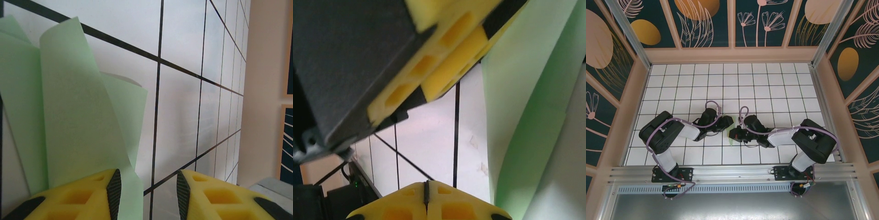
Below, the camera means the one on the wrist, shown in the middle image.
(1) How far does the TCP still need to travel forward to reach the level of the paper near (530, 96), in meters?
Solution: 0.019 m
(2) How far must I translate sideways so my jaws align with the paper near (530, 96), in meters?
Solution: Right 0.047 m
